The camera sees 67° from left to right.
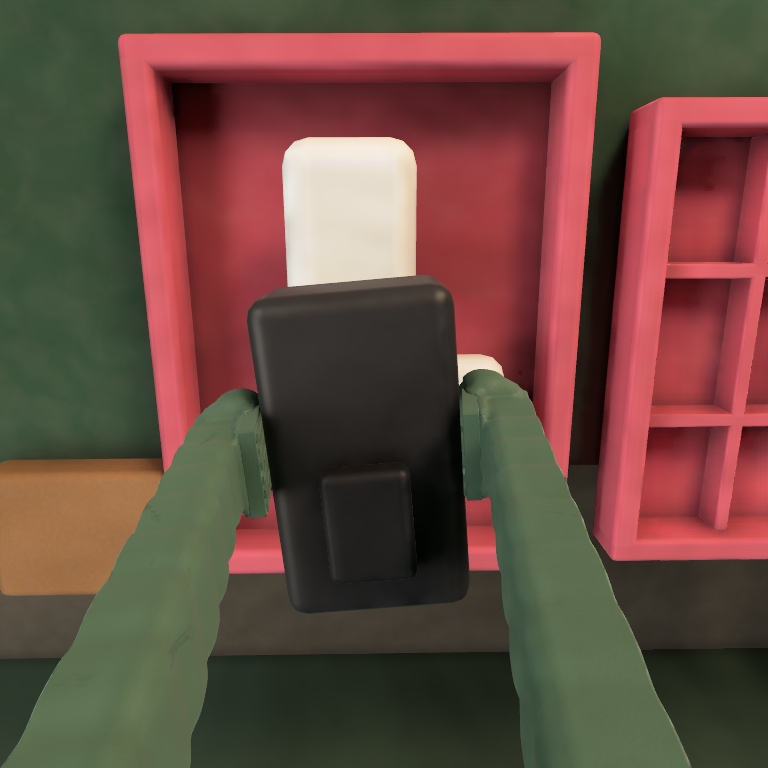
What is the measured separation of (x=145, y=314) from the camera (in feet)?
1.932

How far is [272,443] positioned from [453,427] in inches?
2.64

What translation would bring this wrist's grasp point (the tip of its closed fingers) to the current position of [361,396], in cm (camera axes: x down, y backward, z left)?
(-1.5, 2.3, 0.0)

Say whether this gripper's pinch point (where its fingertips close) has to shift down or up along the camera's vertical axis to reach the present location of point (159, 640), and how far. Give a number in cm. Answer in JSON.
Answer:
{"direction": "down", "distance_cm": 2.5}

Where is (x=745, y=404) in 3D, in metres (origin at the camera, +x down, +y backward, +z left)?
(0.020, -0.577, -0.358)

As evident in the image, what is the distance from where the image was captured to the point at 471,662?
4.922 feet

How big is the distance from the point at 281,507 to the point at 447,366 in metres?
0.083

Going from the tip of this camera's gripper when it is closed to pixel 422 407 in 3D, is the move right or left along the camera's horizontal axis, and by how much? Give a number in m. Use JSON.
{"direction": "right", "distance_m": 0.022}

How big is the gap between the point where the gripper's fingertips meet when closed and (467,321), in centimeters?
37.1

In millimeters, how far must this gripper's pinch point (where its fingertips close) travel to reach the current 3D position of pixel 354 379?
33

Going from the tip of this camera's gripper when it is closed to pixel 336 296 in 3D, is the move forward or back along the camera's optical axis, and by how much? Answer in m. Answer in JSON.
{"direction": "back", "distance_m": 0.029}

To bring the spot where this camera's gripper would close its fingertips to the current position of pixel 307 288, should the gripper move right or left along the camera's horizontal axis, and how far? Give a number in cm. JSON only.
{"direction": "left", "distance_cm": 2.2}

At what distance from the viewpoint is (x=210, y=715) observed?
1.340 m

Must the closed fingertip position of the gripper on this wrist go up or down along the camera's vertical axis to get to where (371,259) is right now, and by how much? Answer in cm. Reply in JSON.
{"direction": "up", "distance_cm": 12.0}

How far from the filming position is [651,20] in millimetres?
529

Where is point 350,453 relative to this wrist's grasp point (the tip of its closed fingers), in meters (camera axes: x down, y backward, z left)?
(0.007, 0.018, 0.005)

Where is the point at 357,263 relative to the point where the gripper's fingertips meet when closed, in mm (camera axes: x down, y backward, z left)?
(-117, -241, 14)

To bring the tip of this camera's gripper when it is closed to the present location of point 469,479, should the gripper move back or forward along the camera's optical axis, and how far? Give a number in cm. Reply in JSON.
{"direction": "back", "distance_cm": 3.2}

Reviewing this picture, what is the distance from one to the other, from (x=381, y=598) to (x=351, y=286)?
0.404 ft

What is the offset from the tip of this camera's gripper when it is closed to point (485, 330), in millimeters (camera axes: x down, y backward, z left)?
(-73, -352, -110)
